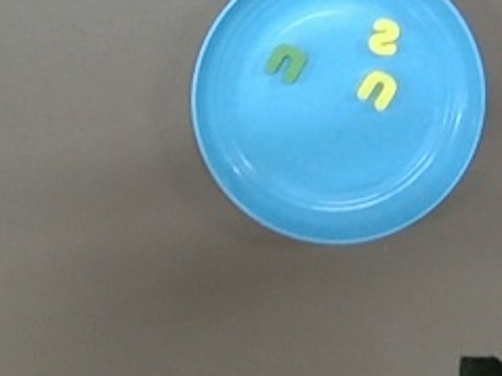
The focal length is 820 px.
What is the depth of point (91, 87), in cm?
56.6
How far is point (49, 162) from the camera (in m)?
0.571
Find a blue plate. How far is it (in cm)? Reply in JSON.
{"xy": [339, 80], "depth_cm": 56.5}
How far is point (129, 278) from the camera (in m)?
0.583
